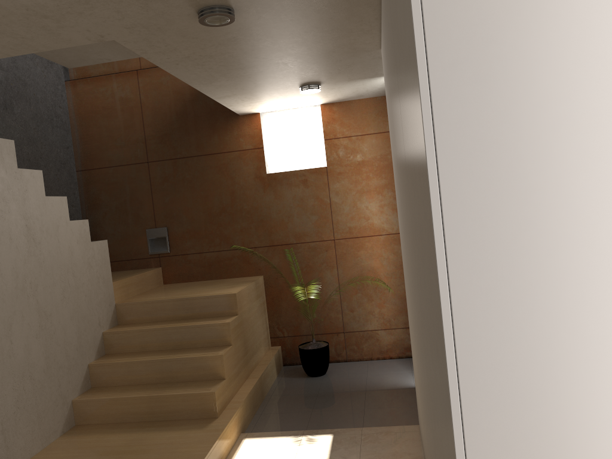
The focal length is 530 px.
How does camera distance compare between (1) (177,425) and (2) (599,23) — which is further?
(1) (177,425)

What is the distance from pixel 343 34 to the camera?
306 centimetres

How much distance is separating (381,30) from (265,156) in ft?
7.74

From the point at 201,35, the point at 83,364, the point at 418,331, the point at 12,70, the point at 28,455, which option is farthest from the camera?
the point at 12,70

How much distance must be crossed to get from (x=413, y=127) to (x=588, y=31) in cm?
44

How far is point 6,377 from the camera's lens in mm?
3125

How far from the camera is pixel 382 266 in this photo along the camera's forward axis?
16.8 ft

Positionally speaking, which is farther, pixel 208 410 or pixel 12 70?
pixel 12 70

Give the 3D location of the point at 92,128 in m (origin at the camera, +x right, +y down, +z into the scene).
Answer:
(-2.19, -1.03, 5.44)

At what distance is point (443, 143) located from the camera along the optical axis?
3.60ft

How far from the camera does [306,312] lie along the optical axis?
15.8 ft

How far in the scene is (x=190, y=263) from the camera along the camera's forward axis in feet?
17.7

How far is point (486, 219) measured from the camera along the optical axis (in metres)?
1.10

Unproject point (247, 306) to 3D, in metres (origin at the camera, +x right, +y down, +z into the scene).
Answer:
(-0.51, 0.67, 4.60)

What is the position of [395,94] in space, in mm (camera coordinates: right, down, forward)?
(363, -548, 2156)

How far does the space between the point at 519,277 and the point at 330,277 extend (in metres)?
4.12

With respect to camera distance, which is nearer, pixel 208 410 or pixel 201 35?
pixel 201 35

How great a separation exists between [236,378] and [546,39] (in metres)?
3.54

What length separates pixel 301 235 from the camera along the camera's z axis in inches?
205

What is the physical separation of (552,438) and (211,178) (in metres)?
4.54

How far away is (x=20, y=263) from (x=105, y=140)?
2390 millimetres

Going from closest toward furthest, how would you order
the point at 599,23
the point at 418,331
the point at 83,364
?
the point at 599,23 → the point at 418,331 → the point at 83,364

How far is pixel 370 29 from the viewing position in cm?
303
